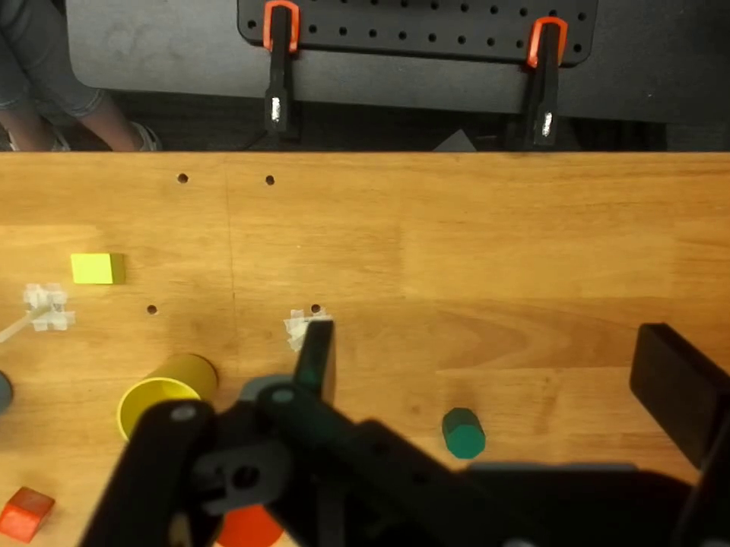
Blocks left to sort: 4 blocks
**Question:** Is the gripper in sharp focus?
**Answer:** No, the gripper in the foreground looks somewhat blurry.

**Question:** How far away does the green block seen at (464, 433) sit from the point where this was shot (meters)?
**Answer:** 0.547 m

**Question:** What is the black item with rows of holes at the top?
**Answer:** A black perforated board

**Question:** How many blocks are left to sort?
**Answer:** There are 4 blocks left to sort.

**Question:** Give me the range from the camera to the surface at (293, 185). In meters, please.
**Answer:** 0.525 m

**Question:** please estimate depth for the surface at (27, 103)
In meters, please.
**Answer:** 0.898 m

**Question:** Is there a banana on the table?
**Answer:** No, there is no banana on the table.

